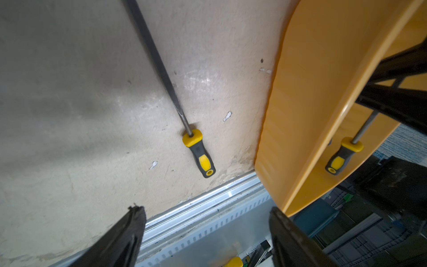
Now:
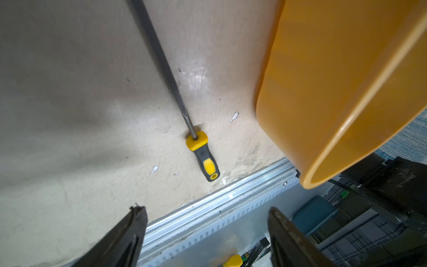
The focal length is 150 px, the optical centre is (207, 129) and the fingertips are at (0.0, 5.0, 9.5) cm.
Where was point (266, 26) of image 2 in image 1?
[253, 33]
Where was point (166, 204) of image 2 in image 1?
[165, 200]
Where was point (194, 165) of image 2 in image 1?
[191, 161]
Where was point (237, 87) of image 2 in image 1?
[229, 88]
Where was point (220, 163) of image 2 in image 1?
[216, 160]
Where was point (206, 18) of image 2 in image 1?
[197, 27]
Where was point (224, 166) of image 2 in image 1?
[220, 163]
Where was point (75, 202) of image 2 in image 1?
[80, 194]
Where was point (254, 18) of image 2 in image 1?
[242, 26]
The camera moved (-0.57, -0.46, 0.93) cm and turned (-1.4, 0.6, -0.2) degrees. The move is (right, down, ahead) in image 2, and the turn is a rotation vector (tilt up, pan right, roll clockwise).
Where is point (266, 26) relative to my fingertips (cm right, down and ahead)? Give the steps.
In image 1: (253, 33)
Lens distortion: small
Without the rotation = (253, 33) rotated by (1.4, -0.6, 0.2) degrees = (252, 28)
Shift in x = 252 - 266 = -14 px
Pixels from centre = 252 - 207 = 45 px
Depth = (focal length · move right - pixels from centre · move ahead) / shift = (150 · (-0.57) - 45 · 0.93) / (-14) = (-85.5 - 41.85) / (-14) = -127.35 / (-14) = 9.1 cm
Right of the camera ≈ 3.6 cm
Down from the camera ≈ -5.9 cm
Offset = (right, down, depth) - fingertips = (3.6, -5.9, 9.1) - (0.0, 5.0, 9.5) = (3.6, -10.9, -0.4) cm
Between the fingers? no
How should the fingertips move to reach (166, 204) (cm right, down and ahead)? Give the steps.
In image 1: (165, 200)
Lens distortion: small
Without the rotation = (165, 200) rotated by (1.4, -0.6, 0.2) degrees = (164, 196)
Shift in y = 196 - 204 = -8 px, too small to triangulate
Depth ≈ 15.9 cm
Right of the camera ≈ -4.4 cm
Down from the camera ≈ 7.5 cm
Offset = (right, down, depth) - fingertips = (-4.4, 7.5, 15.9) - (0.0, 5.0, 9.5) = (-4.4, 2.5, 6.4) cm
Between the fingers? no
